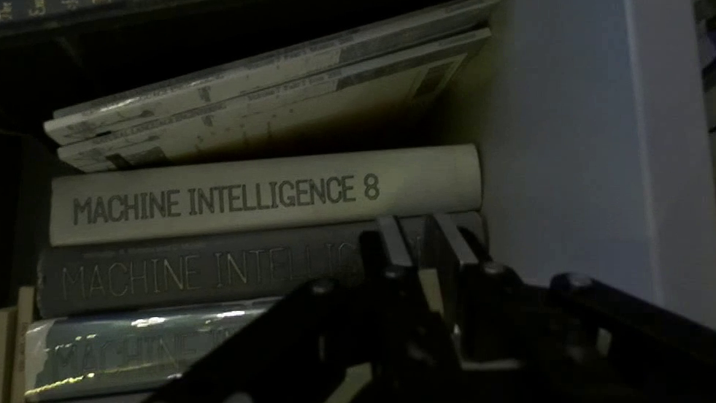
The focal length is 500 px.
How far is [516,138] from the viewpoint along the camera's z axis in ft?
0.87

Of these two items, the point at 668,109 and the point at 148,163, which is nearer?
the point at 668,109

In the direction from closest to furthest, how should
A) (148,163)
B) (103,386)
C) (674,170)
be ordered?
(674,170) → (103,386) → (148,163)

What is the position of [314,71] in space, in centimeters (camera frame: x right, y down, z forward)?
(-2.4, -7.1, 26.9)

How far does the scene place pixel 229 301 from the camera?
0.913 ft

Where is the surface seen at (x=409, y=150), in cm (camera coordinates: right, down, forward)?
(3.0, -3.1, 30.4)

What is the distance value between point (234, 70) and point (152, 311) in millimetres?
139

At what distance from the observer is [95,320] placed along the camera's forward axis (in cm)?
26.4

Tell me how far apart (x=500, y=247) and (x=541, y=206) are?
0.164 feet

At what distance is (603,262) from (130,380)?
23.6cm

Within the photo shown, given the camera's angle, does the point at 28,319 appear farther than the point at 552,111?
Yes

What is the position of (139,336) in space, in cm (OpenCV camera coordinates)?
(-11.9, 7.4, 26.5)

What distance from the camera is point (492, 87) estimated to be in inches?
11.45

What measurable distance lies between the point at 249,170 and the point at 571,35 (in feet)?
0.58

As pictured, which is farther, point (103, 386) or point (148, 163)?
point (148, 163)

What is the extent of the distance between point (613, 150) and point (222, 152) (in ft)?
0.71

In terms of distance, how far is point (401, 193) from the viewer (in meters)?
0.30

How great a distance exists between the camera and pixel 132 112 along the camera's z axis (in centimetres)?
23.9

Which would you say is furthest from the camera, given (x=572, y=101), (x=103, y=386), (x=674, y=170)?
(x=103, y=386)

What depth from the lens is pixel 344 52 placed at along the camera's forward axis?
0.869 feet

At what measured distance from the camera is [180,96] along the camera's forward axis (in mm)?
243

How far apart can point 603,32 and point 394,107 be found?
16.7 cm

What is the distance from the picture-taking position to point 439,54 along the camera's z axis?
29.1 centimetres
